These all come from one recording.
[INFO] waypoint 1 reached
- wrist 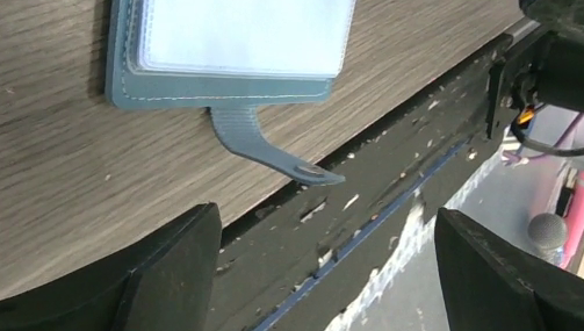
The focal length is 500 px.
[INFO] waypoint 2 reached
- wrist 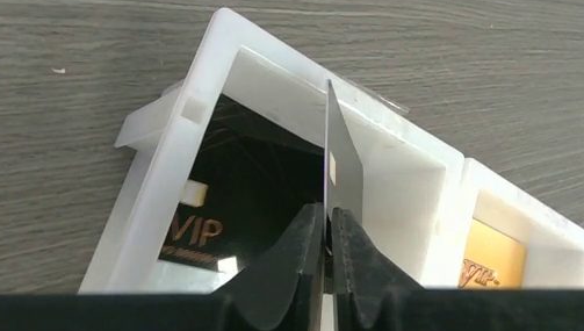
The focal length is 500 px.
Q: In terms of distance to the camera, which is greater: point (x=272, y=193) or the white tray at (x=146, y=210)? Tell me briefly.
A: Probably point (x=272, y=193).
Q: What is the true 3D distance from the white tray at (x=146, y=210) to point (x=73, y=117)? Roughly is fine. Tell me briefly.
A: The distance is about 86 mm.
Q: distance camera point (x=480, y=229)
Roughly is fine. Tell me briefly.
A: 263 mm, roughly.
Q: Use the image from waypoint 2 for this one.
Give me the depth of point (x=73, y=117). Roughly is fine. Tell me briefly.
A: Maybe 208 mm.
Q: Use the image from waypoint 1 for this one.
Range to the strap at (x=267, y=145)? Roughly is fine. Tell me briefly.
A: Depth: 195 mm.
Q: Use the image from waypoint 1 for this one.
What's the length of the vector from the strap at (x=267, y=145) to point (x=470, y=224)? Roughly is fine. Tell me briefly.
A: approx 94 mm
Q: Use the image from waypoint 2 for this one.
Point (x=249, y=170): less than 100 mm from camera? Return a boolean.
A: false
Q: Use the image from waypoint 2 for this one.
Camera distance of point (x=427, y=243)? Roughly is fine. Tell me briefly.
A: The depth is 198 mm.
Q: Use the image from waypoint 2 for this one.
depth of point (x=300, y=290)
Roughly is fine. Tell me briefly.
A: 91 mm from the camera.
